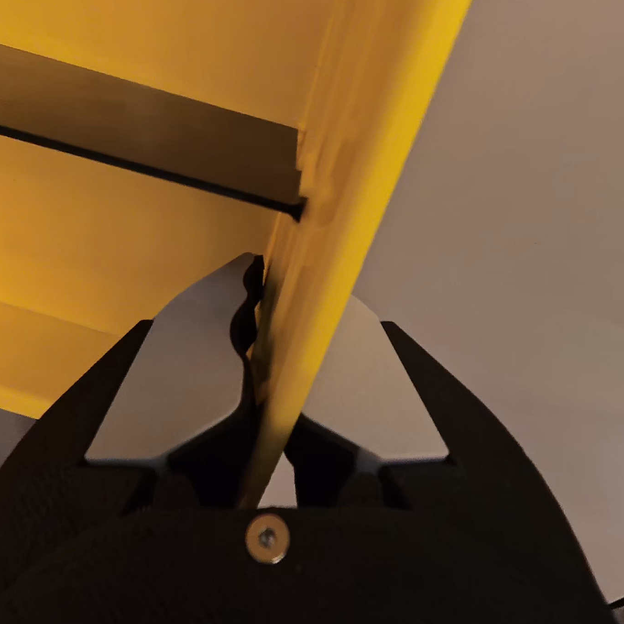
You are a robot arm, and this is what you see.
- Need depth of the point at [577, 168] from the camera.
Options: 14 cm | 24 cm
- 14 cm
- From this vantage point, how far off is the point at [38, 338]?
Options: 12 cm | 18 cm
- 18 cm
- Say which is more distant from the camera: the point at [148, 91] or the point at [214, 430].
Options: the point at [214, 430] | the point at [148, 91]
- the point at [148, 91]
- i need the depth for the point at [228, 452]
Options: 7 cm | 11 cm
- 7 cm
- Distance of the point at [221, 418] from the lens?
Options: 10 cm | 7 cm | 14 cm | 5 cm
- 7 cm
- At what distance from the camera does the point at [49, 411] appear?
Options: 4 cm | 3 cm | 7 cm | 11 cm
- 7 cm
